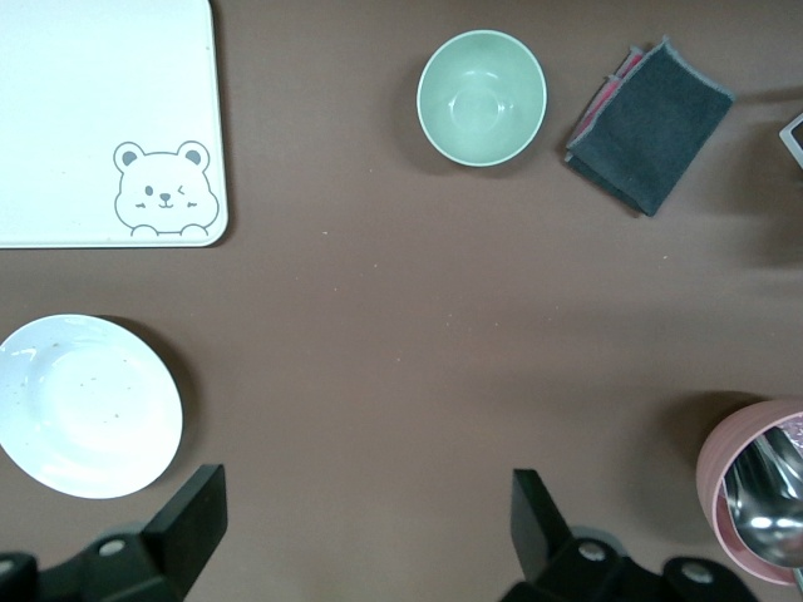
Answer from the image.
Do we move right or left to line up with the green bowl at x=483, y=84? Use a full sentence.
To line up with the green bowl, the gripper must shift right.
How far ahead along the tool axis is the green bowl from the TCP? Use a full sentence.
Projected onto the approach axis, the distance from the fingertips to the green bowl comes to 0.349 m.
